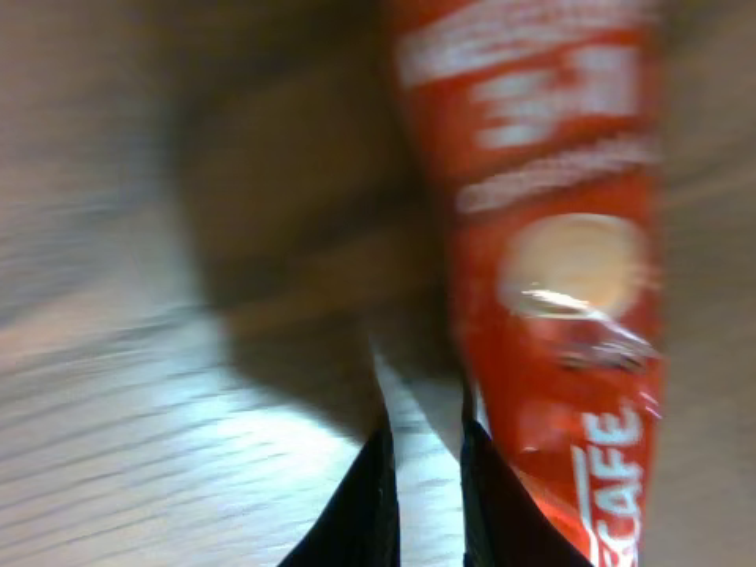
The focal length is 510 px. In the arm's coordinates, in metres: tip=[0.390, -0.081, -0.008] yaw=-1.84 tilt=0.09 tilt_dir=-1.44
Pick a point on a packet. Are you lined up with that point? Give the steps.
Packet: at (529, 71)
Where the gripper would land: (411, 454)
Error right in the picture ≈ 0.015 m
Error up in the picture ≈ 0.069 m
Picture right, in the arm's axes = (cos(yaw), sin(yaw)) = (cos(-1.84), sin(-1.84)) = (-0.266, -0.964)
Picture up, in the arm's axes = (-sin(yaw), cos(yaw)) = (0.964, -0.266)
Move = error right × picture right + error up × picture up = 0.015 × (-0.266, -0.964) + 0.069 × (0.964, -0.266) = (0.063, -0.033) m
Goal = tip + move = (0.390, -0.081) + (0.063, -0.033) = (0.453, -0.114) m
Length of the move = √(0.063² + (-0.033)²) = 0.071 m
Lined up (within 0.02 m)? 0.071 ≥ 0.02, so no
